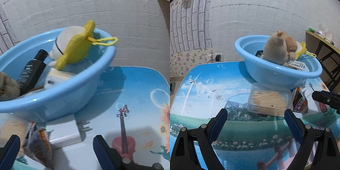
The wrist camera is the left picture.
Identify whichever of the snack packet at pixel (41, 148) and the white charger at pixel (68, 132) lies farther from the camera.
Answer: white charger
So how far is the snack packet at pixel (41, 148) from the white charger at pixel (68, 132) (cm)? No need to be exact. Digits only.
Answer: 4
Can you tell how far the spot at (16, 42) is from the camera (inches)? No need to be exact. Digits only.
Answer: 29
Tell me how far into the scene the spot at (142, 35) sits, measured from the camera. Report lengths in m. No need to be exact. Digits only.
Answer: 0.62
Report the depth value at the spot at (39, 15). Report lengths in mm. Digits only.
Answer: 598
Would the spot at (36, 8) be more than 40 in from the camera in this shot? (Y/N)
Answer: N
